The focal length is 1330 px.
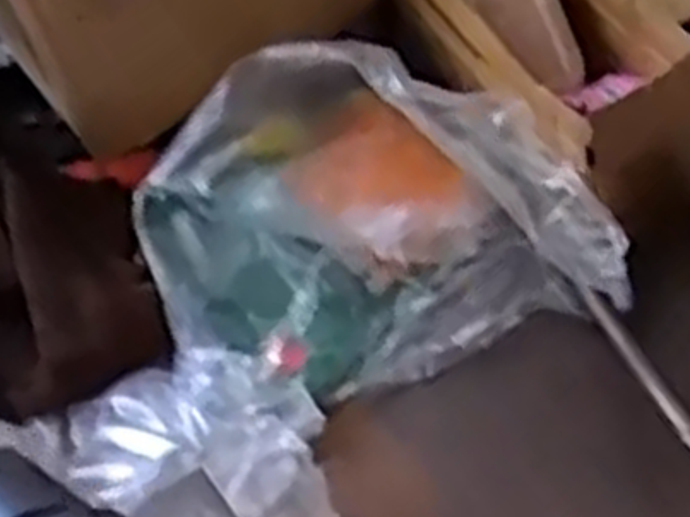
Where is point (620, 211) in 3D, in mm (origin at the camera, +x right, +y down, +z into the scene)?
(191, -32, 913)

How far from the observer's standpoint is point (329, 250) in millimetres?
940

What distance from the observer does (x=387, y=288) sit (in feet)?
3.123

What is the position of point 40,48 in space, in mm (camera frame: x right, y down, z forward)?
(-201, -142, 936)

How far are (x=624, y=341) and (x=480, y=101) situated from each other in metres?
0.190

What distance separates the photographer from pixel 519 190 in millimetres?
905

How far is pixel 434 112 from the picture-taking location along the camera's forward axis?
2.924ft

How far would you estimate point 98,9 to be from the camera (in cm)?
93.0

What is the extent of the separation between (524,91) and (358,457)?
0.263 metres

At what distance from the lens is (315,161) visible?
93.7 centimetres

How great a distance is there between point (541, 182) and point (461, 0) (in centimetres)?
14.7

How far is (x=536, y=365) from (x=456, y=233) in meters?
0.109

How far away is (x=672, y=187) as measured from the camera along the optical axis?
3.054 feet

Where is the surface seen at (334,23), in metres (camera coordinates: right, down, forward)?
(-0.007, -0.181, 1.031)

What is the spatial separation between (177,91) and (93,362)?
0.686 feet

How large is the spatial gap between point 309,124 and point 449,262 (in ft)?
0.505

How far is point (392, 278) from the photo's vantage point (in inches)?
37.21

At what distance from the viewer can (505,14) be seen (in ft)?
3.157
